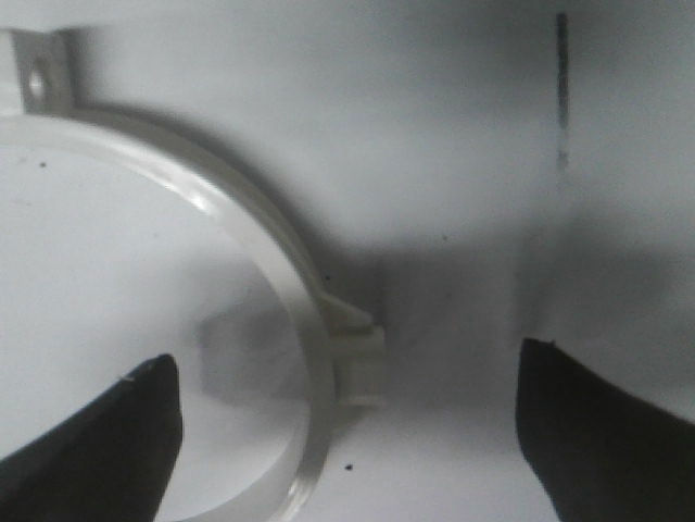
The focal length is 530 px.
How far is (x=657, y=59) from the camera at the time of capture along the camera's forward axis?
4.81 inches

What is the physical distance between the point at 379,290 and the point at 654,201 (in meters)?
0.070

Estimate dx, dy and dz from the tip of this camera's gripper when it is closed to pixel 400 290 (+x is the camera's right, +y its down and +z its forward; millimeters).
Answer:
(11, -21, 19)

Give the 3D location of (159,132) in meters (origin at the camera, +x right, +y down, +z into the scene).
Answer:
(-0.041, -0.026, 0.119)

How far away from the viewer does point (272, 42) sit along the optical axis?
0.392ft

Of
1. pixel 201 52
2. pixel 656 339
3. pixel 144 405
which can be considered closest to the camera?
pixel 144 405

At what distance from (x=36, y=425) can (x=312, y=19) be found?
0.125 meters

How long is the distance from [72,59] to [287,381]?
92 millimetres

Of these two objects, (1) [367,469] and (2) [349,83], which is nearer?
(2) [349,83]

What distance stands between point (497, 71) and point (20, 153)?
112 mm

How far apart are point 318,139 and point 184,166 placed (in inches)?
1.28

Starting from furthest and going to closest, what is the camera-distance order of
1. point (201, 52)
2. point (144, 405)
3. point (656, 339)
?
point (656, 339), point (201, 52), point (144, 405)

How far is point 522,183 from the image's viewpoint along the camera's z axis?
12.9 centimetres

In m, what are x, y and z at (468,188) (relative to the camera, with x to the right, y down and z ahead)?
(0.030, -0.014, 0.129)

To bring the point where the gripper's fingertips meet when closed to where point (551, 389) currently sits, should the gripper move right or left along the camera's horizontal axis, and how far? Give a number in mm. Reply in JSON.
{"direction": "right", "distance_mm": 37}

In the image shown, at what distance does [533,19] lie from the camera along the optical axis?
119 millimetres

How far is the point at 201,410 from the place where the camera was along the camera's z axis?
0.144 metres

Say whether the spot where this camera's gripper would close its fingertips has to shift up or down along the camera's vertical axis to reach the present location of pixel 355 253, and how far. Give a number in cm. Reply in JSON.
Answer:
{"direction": "up", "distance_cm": 3.1}

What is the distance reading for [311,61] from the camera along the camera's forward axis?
121 mm

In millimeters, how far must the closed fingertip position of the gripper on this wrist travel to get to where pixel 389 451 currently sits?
42

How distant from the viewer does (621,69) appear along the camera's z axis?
0.123 metres

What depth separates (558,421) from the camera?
0.100m

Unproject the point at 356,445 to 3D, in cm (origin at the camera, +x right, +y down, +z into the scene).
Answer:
(0.4, 5.4, 14.8)

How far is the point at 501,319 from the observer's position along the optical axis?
0.455ft

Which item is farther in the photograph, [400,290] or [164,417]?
[400,290]

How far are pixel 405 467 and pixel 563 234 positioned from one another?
76mm

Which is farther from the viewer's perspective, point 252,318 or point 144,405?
point 252,318
